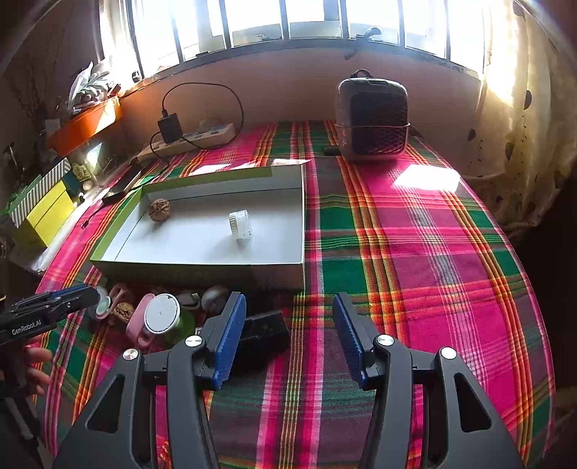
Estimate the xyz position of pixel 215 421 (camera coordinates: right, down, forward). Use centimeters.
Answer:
(-4.9, 12.4, 11.0)

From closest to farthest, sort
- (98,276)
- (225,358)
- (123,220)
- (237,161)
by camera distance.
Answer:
(225,358) < (98,276) < (123,220) < (237,161)

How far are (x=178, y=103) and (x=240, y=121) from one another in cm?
18.8

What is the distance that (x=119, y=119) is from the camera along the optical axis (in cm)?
44.6

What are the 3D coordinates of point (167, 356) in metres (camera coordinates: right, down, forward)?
(-0.047, 0.045, 0.069)

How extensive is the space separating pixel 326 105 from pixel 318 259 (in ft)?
1.447

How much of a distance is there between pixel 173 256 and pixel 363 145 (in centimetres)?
28.9

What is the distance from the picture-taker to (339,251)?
0.201 metres

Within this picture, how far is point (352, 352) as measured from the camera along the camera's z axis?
0.256ft

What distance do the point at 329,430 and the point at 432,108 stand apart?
660 mm

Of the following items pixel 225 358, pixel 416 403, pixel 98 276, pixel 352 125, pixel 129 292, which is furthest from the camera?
pixel 352 125

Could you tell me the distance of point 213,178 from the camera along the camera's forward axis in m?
0.268

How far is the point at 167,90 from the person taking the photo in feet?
1.412

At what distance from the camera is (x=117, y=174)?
459 millimetres

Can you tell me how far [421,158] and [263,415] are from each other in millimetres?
426

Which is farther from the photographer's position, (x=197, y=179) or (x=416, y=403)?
(x=197, y=179)

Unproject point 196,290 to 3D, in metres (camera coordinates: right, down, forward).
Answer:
(-0.079, 0.043, 0.181)

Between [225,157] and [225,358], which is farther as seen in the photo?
[225,157]

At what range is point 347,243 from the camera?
0.677 feet

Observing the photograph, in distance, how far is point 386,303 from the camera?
0.161m

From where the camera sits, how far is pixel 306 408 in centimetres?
11.5

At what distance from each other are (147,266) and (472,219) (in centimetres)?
37.4

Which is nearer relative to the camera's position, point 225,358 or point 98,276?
point 225,358
